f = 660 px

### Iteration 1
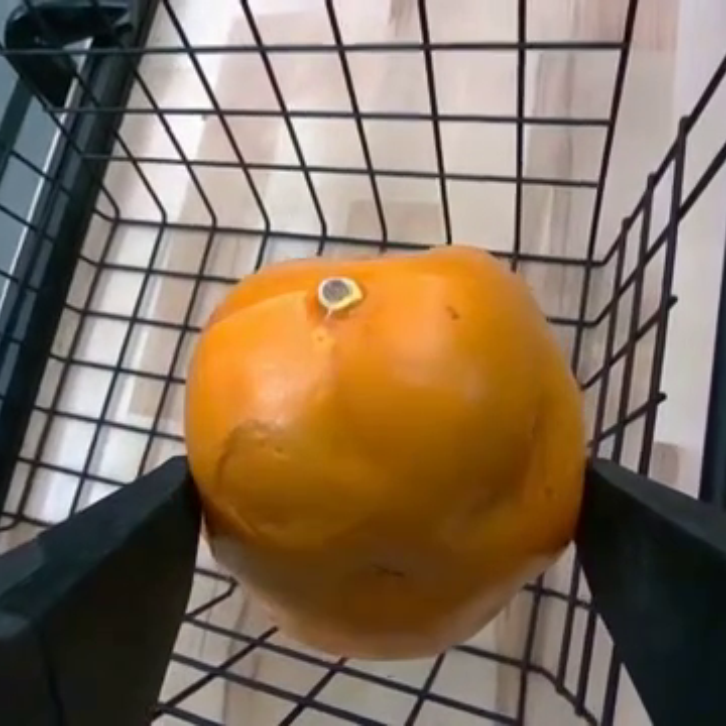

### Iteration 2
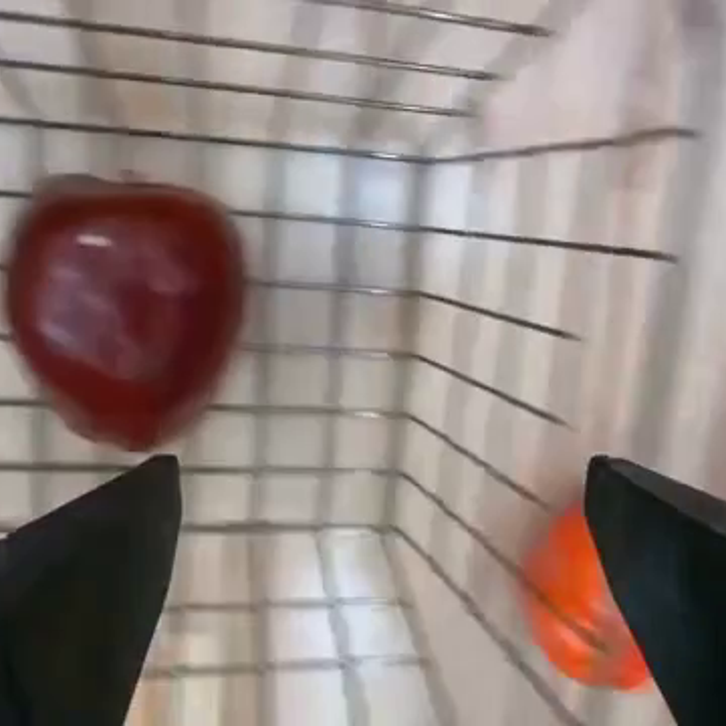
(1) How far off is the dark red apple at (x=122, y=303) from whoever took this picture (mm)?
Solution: Approx. 176 mm.
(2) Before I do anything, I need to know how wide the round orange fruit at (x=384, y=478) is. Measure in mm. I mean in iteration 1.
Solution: Approx. 57 mm.
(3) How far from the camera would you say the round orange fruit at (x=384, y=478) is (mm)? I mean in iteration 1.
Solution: Approx. 82 mm.
